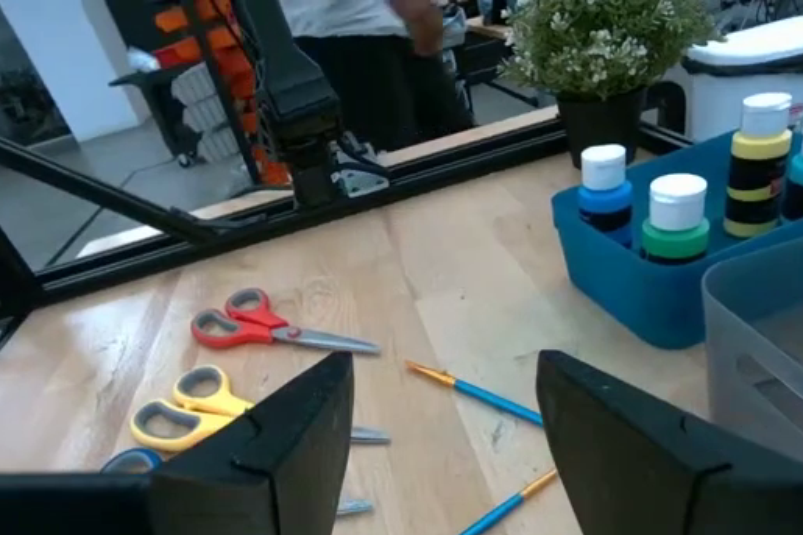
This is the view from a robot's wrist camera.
Would panning the wrist camera slightly left bring the plant at <599, 47> nearer the image centre?
1. no 2. yes
1

To line the plant at <599, 47> up horizontally with the red scissors at <248, 325> in the image, which way should it not slide, left or right?
1. right 2. left
1

Should a planner that only sees the left half of the picture be able to grasp the blue bin at <647, 294>?
1. yes 2. no
2

